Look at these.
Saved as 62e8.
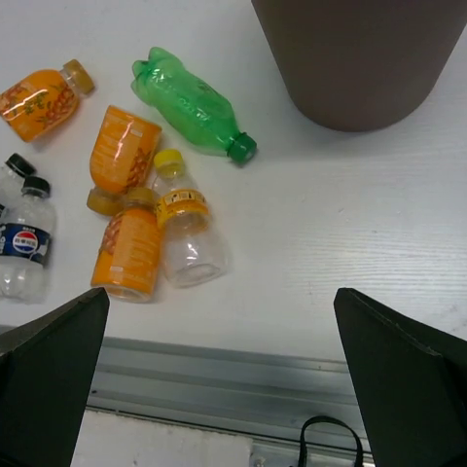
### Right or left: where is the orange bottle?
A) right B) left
B

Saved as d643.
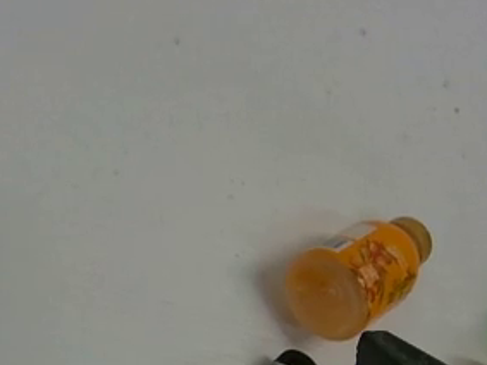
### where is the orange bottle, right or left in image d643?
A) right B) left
A

